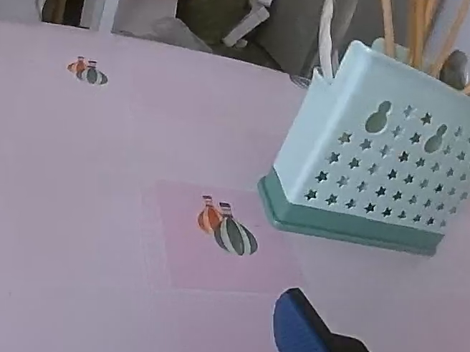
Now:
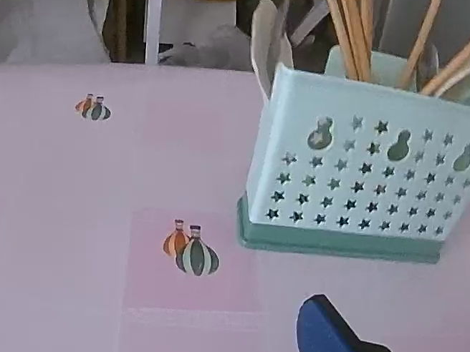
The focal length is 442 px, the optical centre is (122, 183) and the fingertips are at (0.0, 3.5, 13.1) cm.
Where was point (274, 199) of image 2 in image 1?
[317, 179]
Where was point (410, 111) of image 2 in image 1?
[451, 107]
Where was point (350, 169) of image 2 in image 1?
[391, 155]
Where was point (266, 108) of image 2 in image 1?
[323, 86]
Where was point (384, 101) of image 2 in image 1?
[434, 94]
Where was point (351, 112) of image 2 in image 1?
[407, 100]
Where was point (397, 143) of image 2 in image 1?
[435, 135]
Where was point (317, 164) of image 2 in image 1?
[365, 147]
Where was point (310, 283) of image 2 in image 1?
[341, 268]
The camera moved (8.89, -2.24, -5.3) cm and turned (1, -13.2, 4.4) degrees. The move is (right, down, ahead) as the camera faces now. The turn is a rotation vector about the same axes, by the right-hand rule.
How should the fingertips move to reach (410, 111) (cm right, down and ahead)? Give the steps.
In image 1: (451, 107)
Lens distortion: too large to triangulate
Estimated depth ~ 23.6 cm
Right of the camera ~ 18.4 cm
Down from the camera ~ -4.6 cm
Offset = (right, down, depth) - fingertips = (18.4, -4.6, 23.6) - (0.0, 3.5, 13.1) = (18.4, -8.1, 10.5) cm
If I closed now, would that point be between the fingertips? no
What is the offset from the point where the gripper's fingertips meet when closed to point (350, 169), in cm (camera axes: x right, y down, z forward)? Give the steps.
In image 1: (391, 155)
Lens distortion: too large to triangulate
Estimated depth ~ 27.3 cm
Right of the camera ~ 15.5 cm
Down from the camera ~ -1.0 cm
Offset = (right, down, depth) - fingertips = (15.5, -1.0, 27.3) - (0.0, 3.5, 13.1) = (15.5, -4.5, 14.2) cm
If I closed now, would that point be between the fingertips? no
